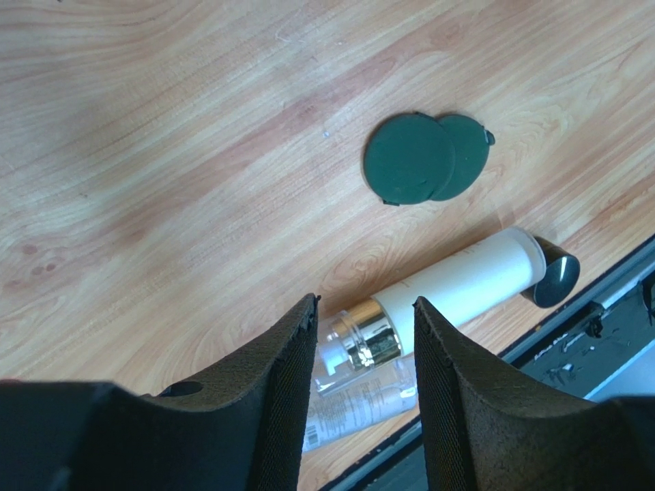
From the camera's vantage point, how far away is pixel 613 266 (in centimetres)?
38.4

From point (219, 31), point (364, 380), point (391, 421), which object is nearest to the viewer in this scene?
point (219, 31)

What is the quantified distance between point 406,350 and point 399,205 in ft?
0.288

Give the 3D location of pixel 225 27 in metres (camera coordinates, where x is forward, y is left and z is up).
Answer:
(0.195, 0.043, 0.094)

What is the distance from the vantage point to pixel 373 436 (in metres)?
0.359

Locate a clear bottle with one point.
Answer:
(355, 394)

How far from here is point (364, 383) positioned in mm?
282

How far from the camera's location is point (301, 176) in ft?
0.778

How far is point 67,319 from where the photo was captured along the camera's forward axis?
22.6 centimetres

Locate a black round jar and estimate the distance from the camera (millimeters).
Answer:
(552, 278), 303 millimeters

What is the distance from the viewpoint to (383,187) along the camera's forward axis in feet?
0.820

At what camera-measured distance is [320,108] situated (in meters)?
0.225

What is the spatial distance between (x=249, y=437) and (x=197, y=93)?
0.574 ft

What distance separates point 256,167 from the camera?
0.227 m

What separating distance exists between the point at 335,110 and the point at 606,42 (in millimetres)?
192

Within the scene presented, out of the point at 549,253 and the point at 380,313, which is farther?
the point at 549,253

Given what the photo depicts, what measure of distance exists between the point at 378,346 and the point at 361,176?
3.90 inches

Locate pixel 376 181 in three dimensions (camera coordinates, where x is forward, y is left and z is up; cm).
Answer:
(24.8, -2.8, 3.6)

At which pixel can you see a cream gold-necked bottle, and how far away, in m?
[467, 286], 0.270 m

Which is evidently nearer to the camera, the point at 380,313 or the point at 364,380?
the point at 380,313
